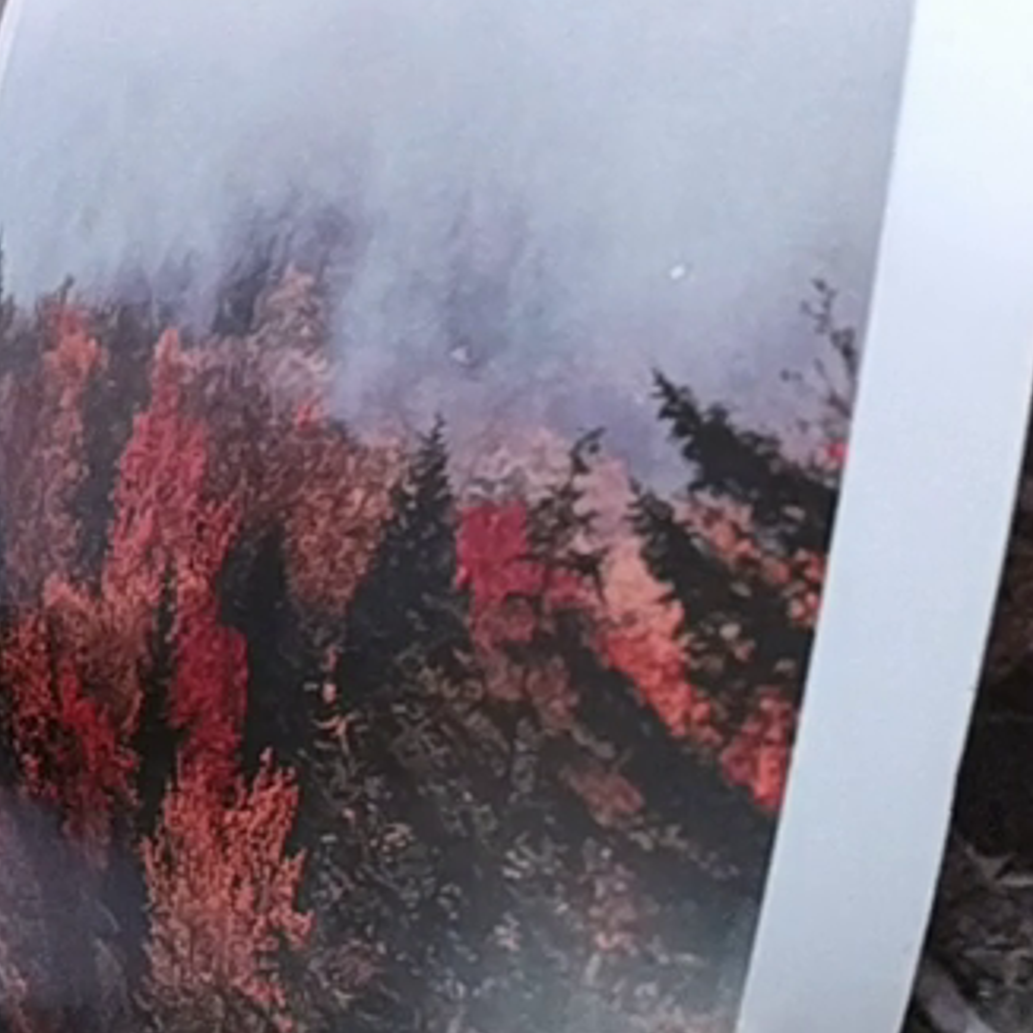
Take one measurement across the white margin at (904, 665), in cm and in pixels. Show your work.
Actual size ≈ 1.4 cm
Edges: (815, 649), (974, 679)
Size in the image = √((974 − 815)² + (679 − 649)²) = 162 px
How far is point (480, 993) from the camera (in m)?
0.12
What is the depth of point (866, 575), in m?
0.09
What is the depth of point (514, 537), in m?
0.12
